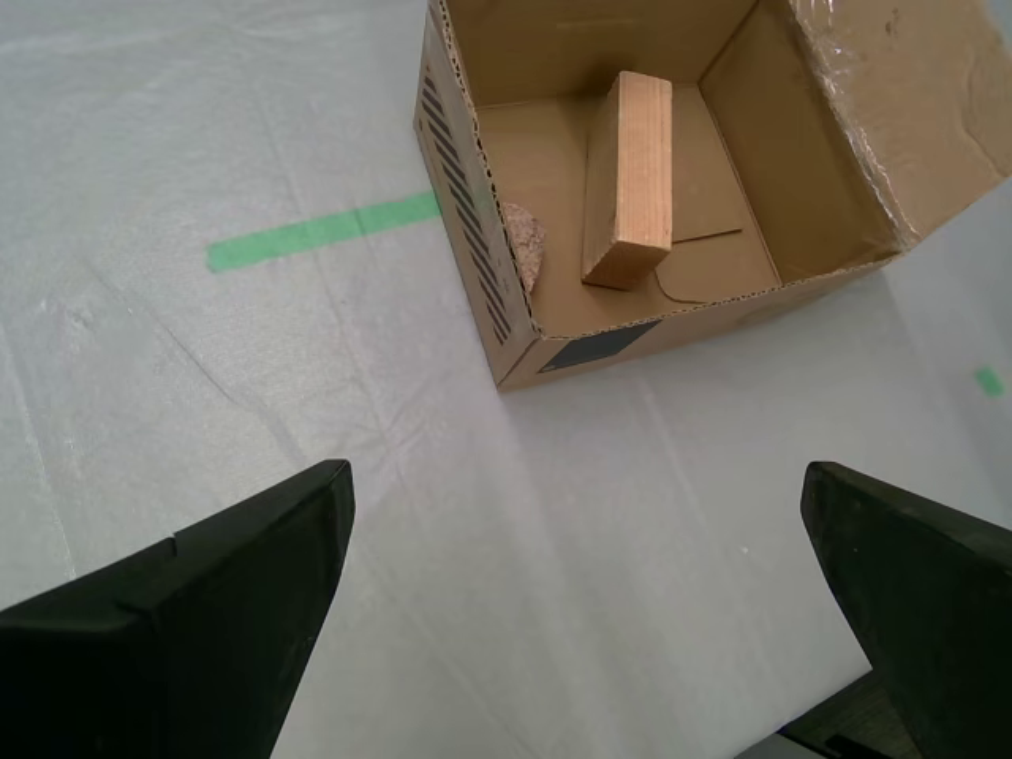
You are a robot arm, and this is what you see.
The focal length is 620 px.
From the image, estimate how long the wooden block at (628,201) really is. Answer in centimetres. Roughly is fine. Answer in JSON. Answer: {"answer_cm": 13}
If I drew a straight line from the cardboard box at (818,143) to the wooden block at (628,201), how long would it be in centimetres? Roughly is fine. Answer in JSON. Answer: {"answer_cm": 13}
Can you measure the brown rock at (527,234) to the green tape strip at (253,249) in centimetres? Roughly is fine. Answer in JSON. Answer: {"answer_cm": 17}
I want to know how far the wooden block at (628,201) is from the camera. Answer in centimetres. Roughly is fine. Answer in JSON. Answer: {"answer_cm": 36}
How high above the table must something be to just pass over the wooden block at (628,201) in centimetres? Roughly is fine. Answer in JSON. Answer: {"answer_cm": 7}
